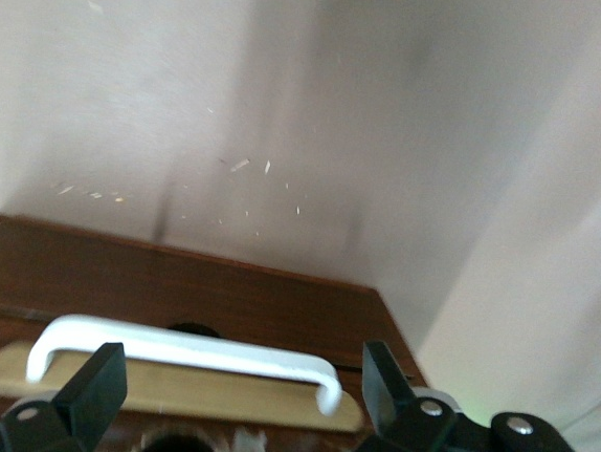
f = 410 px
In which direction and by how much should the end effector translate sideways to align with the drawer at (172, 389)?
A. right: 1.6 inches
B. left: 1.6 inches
B
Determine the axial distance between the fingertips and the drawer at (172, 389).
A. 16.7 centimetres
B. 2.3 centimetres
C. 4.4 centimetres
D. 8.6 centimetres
C
